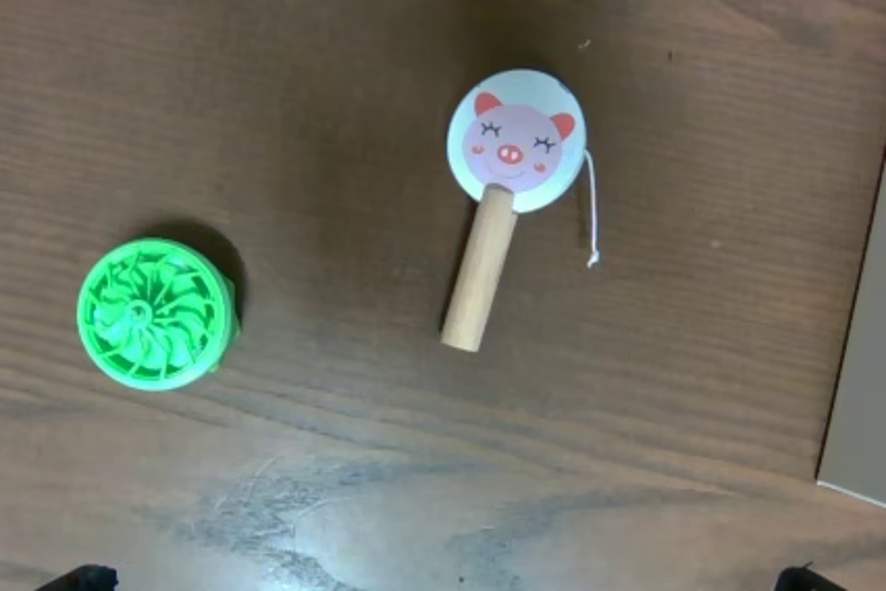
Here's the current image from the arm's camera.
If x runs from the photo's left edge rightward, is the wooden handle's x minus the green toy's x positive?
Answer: yes
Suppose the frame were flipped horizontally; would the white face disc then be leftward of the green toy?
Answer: yes
